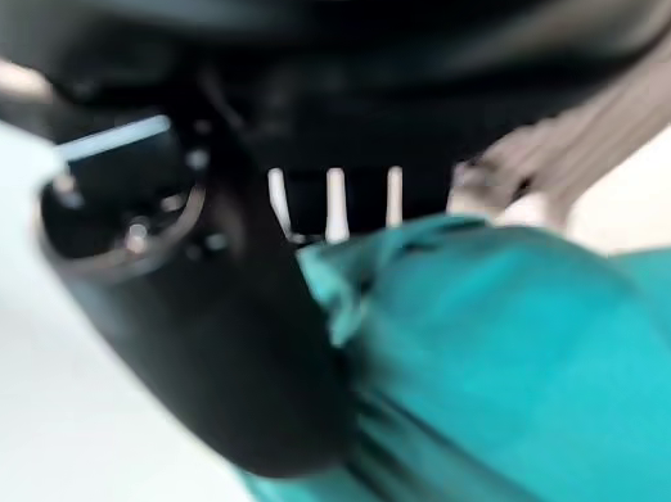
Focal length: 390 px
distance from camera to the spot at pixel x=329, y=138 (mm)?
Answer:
65 millimetres.
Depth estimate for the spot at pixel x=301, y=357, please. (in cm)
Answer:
8 centimetres.
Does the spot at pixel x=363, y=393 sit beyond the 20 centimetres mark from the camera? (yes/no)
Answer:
No.
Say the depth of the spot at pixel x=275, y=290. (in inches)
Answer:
3 inches.
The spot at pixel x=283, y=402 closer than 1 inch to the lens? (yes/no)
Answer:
No.
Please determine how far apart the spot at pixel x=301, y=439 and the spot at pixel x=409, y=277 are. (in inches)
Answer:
2 inches.
